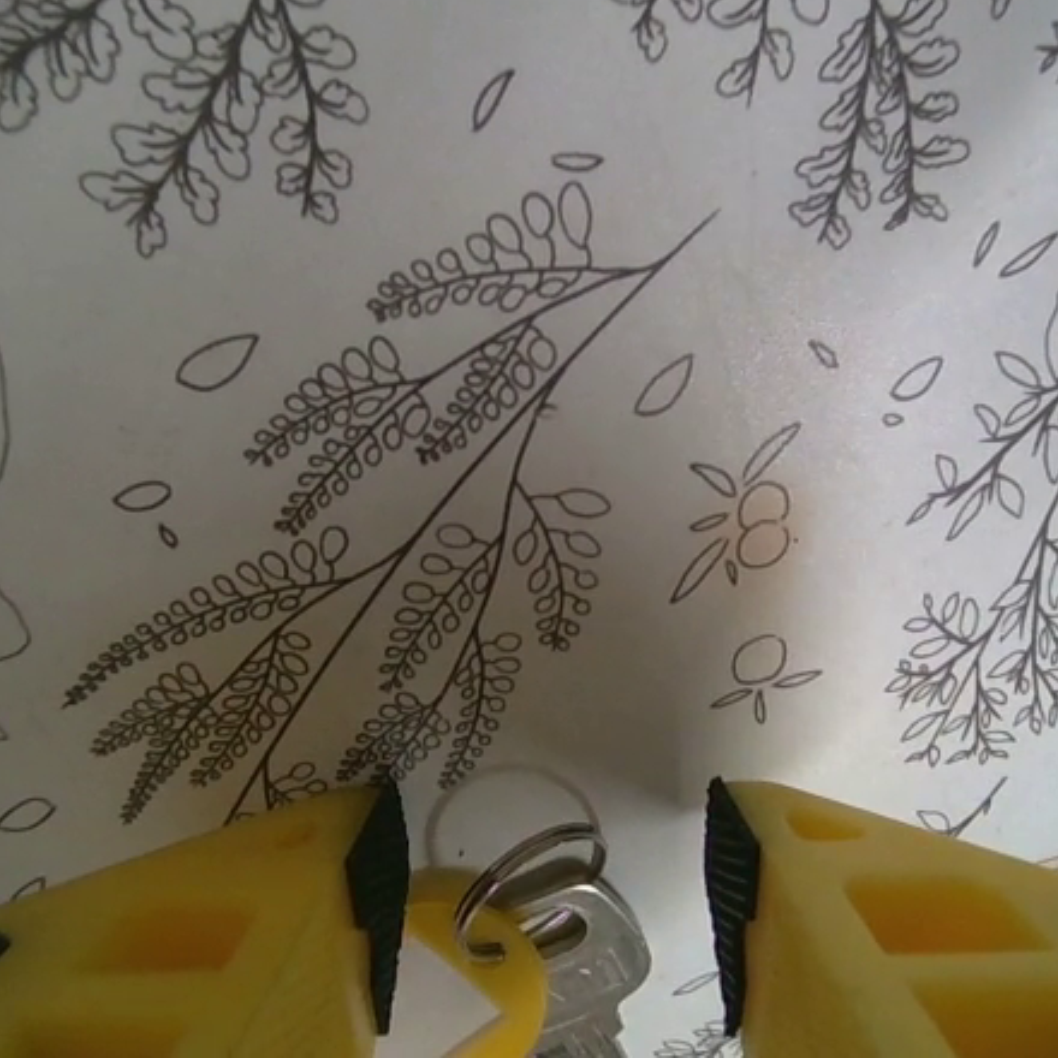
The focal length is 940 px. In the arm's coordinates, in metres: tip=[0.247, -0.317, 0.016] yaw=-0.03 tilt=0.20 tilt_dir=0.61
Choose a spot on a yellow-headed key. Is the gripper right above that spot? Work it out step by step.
Yellow-headed key: pixel (477, 991)
Spot straight below the gripper: (551, 811)
Error right in the picture ≈ -0.008 m
Error up in the picture ≈ -0.024 m
Picture right, in the arm's axes = (cos(yaw), sin(yaw)) = (cos(-0.03), sin(-0.03)) = (1.000, -0.030)
Picture up, in the arm's axes = (-sin(yaw), cos(yaw)) = (0.030, 1.000)
Move = error right × picture right + error up × picture up = -0.008 × (1.000, -0.030) + (-0.024) × (0.030, 1.000) = (-0.009, -0.024) m
Goal = tip + move = (0.247, -0.317) + (-0.009, -0.024) = (0.238, -0.341) m
Length of the move = √((-0.009)² + (-0.024)²) = 0.026 m
Lined up (within 0.02 m)? 0.026 ≥ 0.02, so no
